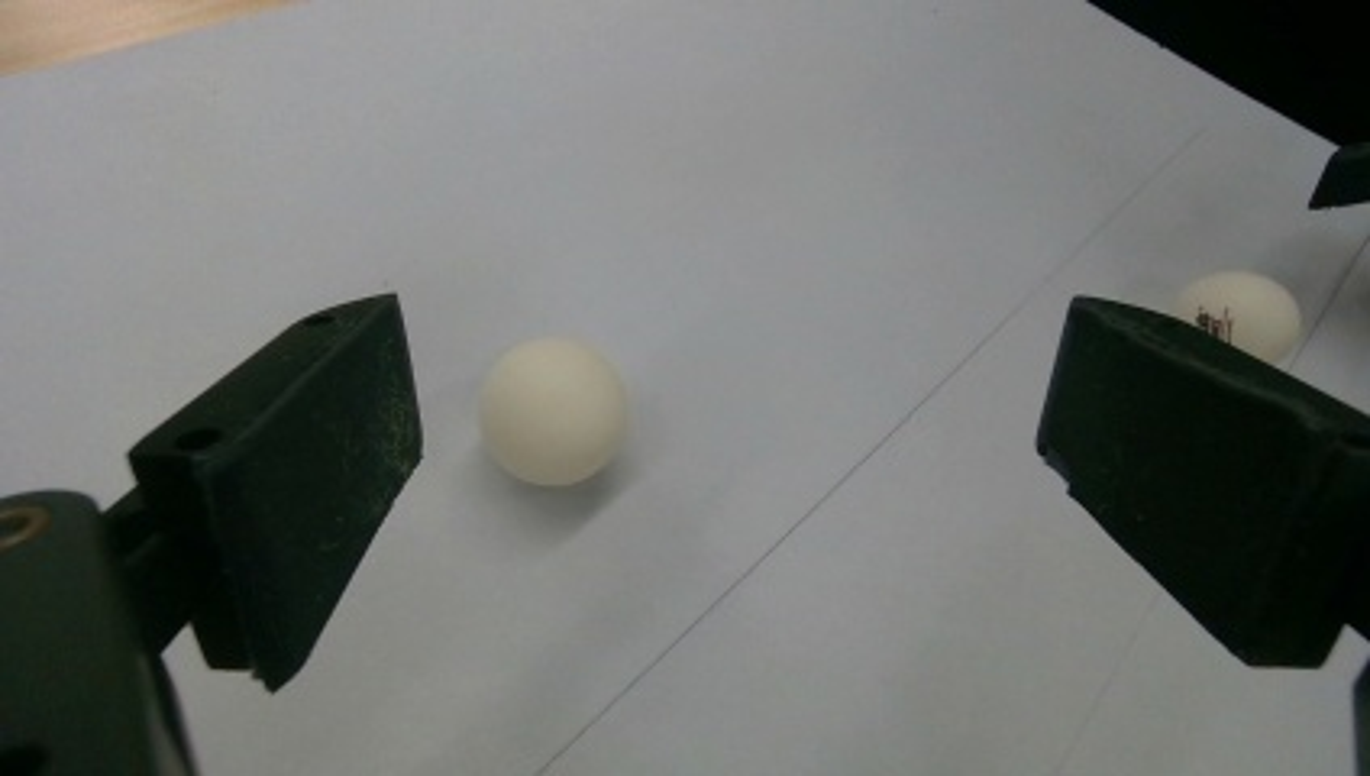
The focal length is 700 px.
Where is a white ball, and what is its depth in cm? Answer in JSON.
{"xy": [554, 396], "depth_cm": 17.5}
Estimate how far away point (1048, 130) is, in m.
0.353
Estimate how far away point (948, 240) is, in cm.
29.1
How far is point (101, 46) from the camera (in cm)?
29.5
